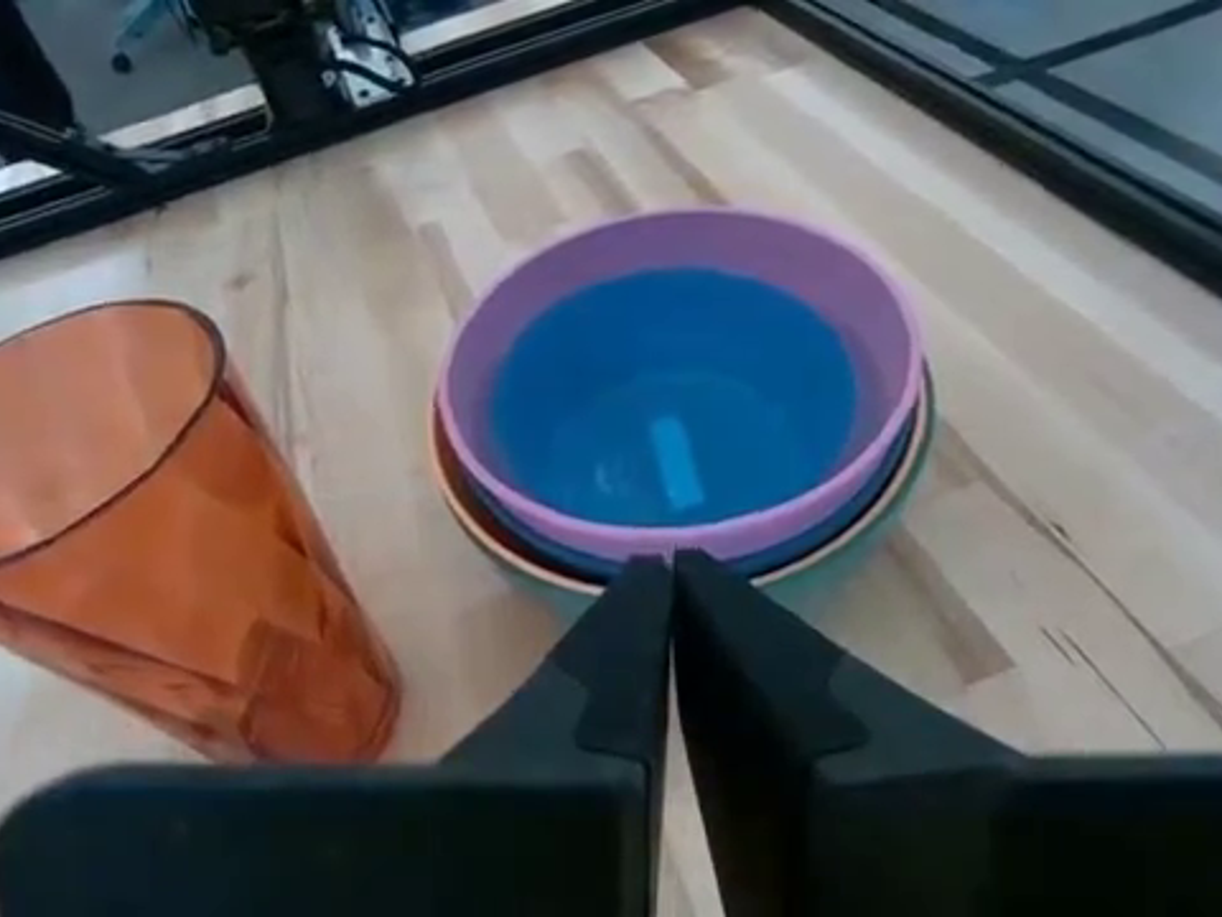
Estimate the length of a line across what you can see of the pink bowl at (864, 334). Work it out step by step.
True span ≈ 14.7 cm
Opposite edges: (434, 413), (930, 385)
Apparent span = √((930 - 434)² + (413 - 385)²) = 497 px
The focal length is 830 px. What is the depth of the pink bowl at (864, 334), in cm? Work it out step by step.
Distance = focal length × true span / apparent span = 830 × 14.7 / 497 = 24.5 cm
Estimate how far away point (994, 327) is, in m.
0.373
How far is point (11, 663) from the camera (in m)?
0.347
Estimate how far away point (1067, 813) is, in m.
0.035
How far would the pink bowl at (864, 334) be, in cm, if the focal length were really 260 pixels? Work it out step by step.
Distance = focal length × true span / apparent span = 260 × 14.7 / 497 = 7.7 cm
